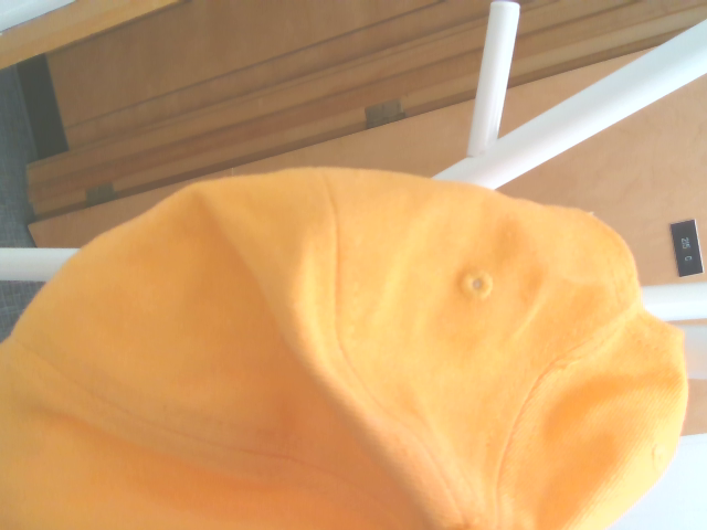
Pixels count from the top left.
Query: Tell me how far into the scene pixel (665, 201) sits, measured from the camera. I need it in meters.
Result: 1.56 meters
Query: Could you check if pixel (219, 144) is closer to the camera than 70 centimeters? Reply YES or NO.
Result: NO
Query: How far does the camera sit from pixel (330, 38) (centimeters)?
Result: 168 centimeters
